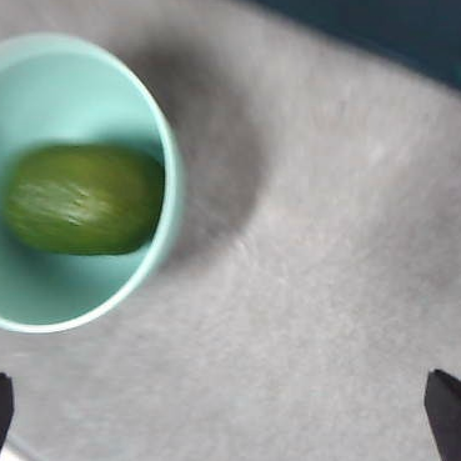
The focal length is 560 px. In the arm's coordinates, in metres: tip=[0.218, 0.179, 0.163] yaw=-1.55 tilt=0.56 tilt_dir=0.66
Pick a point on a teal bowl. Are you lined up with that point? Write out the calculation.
Teal bowl: at (46, 88)
Going straight down, the gripper lands at: (325, 342)
Gap right in the image ≈ -0.118 m
Gap up in the image ≈ 0.112 m
Image right, in the arm's axes = (cos(yaw), sin(yaw)) = (cos(-1.55), sin(-1.55)) = (0.021, -1.000)
Image up, in the arm's axes = (-sin(yaw), cos(yaw)) = (1.000, 0.021)
Move = gap right × image right + gap up × image up = -0.118 × (0.021, -1.000) + 0.112 × (1.000, 0.021) = (0.110, 0.120) m
Goal = tip + move = (0.218, 0.179) + (0.110, 0.120) = (0.328, 0.299) m
Length of the move = √(0.110² + 0.120²) = 0.163 m
Lined up (within 0.02 m)? 0.163 ≥ 0.02, so no
